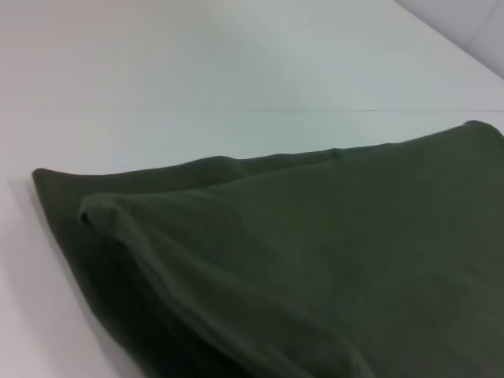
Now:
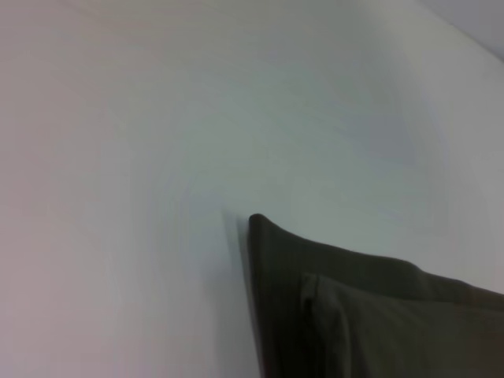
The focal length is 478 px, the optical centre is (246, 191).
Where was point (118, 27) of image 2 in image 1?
out of view
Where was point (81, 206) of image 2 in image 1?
out of view
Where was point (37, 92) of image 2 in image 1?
out of view
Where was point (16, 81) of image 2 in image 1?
out of view
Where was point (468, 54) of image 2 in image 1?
out of view
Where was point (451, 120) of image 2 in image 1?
[306, 50]
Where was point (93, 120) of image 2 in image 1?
out of view
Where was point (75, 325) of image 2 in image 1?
out of view
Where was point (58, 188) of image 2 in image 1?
out of view
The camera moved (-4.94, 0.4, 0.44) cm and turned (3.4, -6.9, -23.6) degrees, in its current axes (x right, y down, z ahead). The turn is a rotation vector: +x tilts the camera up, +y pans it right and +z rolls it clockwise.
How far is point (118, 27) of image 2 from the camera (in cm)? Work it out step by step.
In image 1: out of view, so can't triangulate
Estimated depth ≈ 32.9 cm
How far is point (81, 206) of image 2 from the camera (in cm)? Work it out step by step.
In image 1: out of view, so can't triangulate
Estimated depth ≈ 22.4 cm
